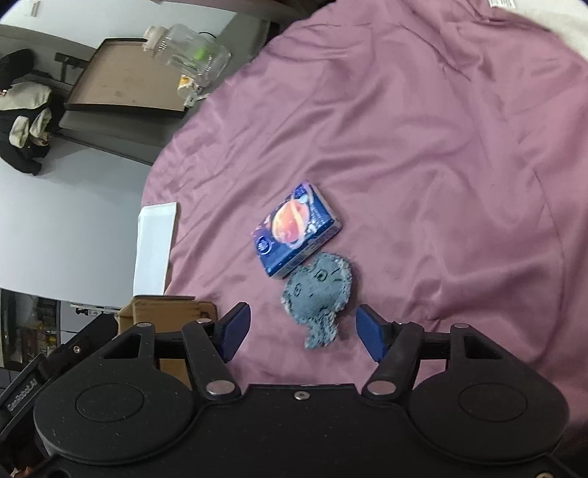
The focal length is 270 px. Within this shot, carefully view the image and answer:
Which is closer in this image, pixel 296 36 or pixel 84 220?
pixel 296 36

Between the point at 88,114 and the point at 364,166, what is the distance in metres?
0.837

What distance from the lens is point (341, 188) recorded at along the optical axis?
213mm

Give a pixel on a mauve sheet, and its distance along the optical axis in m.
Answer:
(423, 147), 0.172 m

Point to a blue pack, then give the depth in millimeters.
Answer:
(296, 230), 210 millimeters

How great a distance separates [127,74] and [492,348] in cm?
101.8

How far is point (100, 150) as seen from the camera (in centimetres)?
127.9

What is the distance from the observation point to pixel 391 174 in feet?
0.609

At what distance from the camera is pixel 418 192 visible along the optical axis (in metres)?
0.168

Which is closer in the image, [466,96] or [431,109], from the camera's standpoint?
[466,96]

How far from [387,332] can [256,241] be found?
0.530 feet

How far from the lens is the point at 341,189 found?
212mm

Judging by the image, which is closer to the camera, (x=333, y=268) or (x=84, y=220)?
(x=333, y=268)

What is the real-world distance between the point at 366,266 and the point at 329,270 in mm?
27

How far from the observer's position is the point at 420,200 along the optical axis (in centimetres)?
16.7

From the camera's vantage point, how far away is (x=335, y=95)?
224 millimetres

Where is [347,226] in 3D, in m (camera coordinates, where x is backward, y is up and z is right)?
(-0.203, 0.012, 0.034)

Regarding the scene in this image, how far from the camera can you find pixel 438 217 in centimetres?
15.4

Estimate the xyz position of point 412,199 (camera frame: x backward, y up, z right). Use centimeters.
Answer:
(-17.2, 2.9, 7.4)
